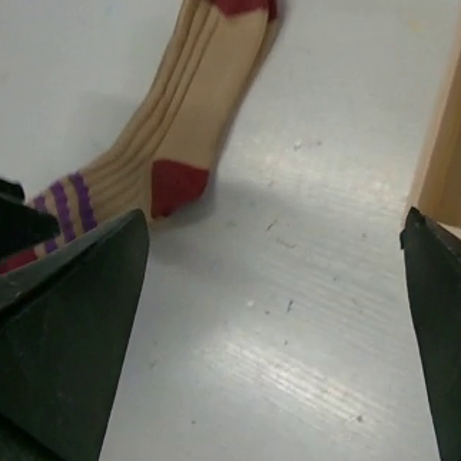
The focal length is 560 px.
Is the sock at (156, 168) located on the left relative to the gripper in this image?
yep
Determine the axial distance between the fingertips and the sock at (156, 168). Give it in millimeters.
169
